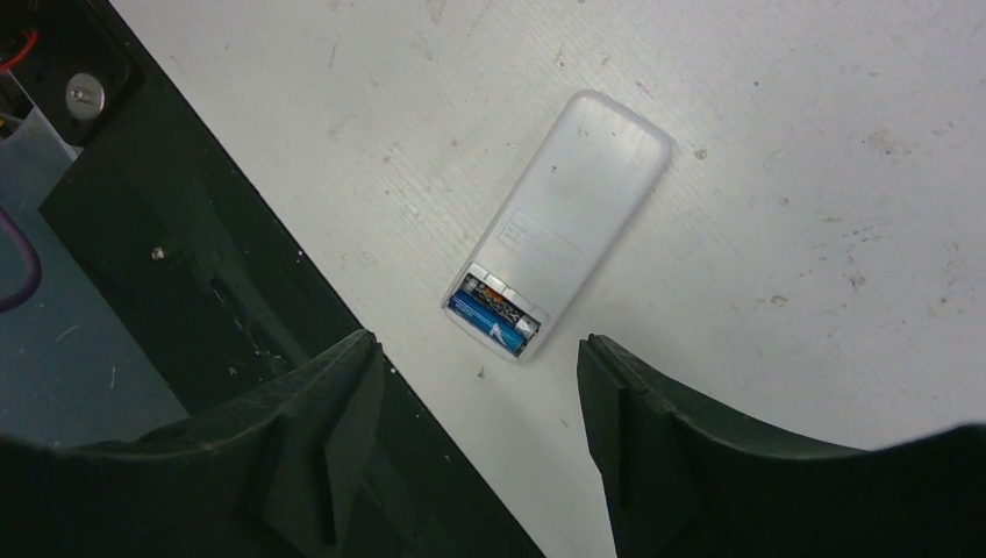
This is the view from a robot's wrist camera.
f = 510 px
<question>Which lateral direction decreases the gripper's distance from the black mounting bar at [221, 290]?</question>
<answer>Left.</answer>
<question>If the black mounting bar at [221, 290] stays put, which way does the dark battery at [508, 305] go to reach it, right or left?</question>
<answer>Left.</answer>
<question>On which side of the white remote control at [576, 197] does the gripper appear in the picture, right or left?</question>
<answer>Left.</answer>
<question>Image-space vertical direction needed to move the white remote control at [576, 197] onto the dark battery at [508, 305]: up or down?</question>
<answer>Down.</answer>
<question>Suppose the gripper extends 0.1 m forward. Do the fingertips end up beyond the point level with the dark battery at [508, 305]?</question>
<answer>Yep.</answer>
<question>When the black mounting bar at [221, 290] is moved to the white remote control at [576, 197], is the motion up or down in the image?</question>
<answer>Up.</answer>
